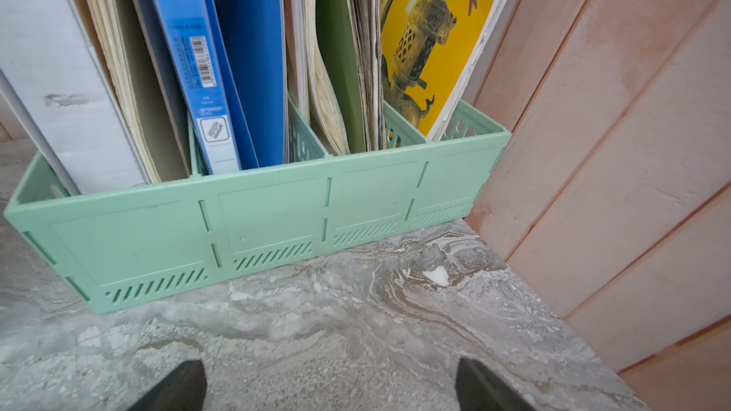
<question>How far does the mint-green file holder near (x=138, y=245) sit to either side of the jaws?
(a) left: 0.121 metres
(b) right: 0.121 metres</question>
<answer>a</answer>
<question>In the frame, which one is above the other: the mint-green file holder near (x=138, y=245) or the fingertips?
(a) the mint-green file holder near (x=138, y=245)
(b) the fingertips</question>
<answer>a</answer>
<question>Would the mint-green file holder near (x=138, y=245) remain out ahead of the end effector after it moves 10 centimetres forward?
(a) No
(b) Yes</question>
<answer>a</answer>
